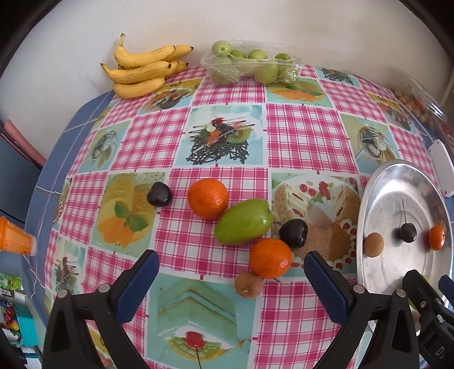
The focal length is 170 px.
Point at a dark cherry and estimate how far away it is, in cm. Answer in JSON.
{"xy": [159, 194], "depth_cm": 18.5}
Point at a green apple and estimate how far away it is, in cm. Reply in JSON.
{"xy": [259, 54], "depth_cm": 27.2}
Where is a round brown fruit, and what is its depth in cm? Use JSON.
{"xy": [248, 285], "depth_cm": 13.7}
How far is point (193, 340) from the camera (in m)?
0.135
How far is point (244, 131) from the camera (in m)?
0.230
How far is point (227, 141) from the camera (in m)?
0.228
